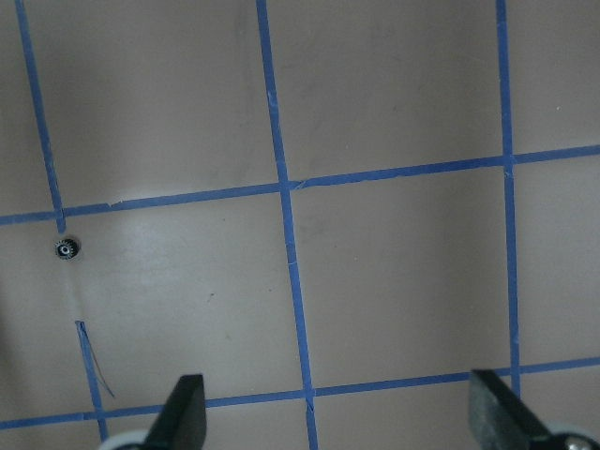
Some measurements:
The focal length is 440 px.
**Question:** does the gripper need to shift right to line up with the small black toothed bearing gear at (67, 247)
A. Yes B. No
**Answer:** B.

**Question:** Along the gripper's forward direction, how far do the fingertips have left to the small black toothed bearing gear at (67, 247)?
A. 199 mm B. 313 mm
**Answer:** B.

